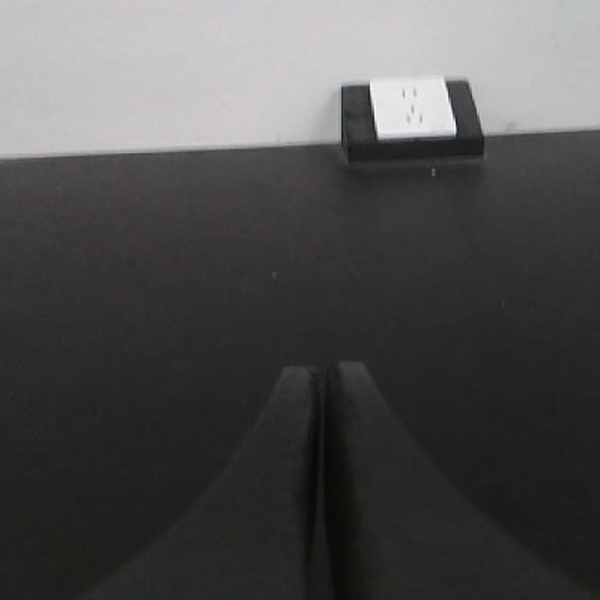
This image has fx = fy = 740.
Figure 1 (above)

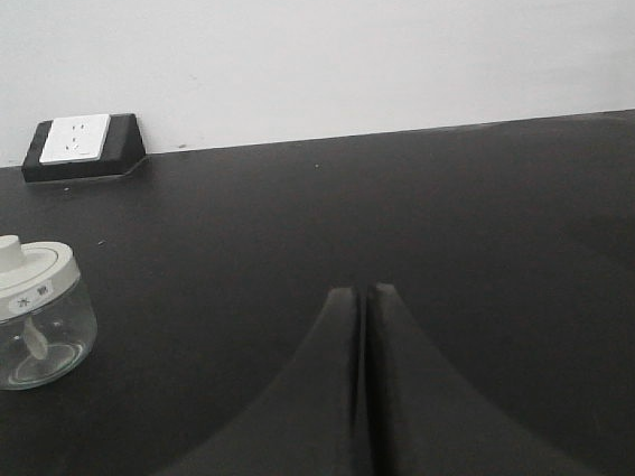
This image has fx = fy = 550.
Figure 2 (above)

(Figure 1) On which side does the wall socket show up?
right

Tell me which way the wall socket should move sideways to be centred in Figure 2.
right

